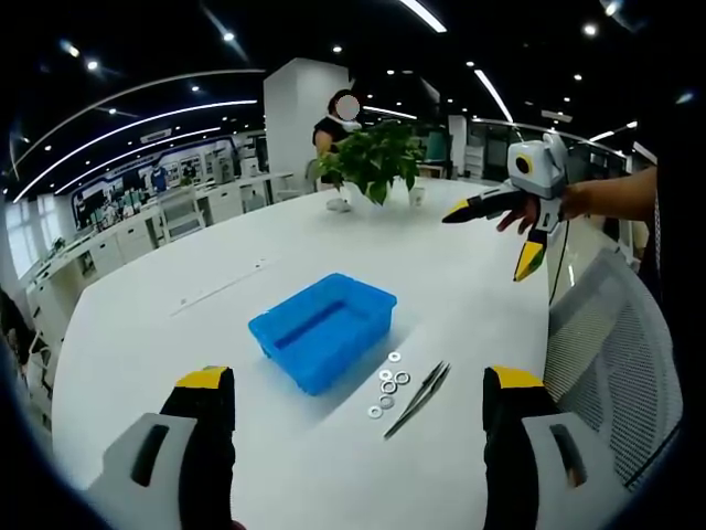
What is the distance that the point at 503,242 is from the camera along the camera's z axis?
0.58 metres

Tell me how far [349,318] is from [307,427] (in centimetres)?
18.0

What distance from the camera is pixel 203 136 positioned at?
390.9 centimetres

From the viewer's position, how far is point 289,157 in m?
3.16

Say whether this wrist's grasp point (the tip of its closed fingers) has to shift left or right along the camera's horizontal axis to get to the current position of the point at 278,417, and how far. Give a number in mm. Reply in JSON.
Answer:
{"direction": "left", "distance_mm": 90}

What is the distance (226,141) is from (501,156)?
7.14 m

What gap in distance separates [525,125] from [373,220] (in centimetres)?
613.9

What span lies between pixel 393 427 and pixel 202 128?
6.02 metres

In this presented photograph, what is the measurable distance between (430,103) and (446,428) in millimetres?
2339

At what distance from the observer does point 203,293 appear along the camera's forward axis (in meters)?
0.42

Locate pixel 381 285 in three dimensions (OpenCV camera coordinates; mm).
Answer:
(43, 36, 429)

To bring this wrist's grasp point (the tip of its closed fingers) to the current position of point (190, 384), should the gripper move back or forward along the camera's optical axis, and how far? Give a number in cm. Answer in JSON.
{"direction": "back", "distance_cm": 4.3}

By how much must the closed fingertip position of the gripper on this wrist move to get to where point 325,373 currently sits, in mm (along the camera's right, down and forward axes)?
(-38, 59, 117)

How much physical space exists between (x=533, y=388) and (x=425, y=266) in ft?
1.38

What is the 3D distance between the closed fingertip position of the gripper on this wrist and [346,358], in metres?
0.15

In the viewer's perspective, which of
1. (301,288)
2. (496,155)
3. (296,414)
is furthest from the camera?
(496,155)

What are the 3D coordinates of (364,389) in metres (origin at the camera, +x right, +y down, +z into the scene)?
(0.008, 0.141, 0.239)

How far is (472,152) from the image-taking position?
547.5cm

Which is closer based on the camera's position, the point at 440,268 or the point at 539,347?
the point at 539,347

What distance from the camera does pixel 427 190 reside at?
1.26 metres

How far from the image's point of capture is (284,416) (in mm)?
206

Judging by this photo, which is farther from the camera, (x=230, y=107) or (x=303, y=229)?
(x=230, y=107)

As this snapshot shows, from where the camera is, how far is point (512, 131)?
4487mm

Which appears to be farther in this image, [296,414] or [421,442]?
[296,414]

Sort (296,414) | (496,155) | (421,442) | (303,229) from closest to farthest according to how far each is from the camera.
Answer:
1. (421,442)
2. (296,414)
3. (303,229)
4. (496,155)

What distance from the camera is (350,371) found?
264 mm

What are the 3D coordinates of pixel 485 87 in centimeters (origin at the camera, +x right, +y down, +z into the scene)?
(270.5, -375.8, 327.4)
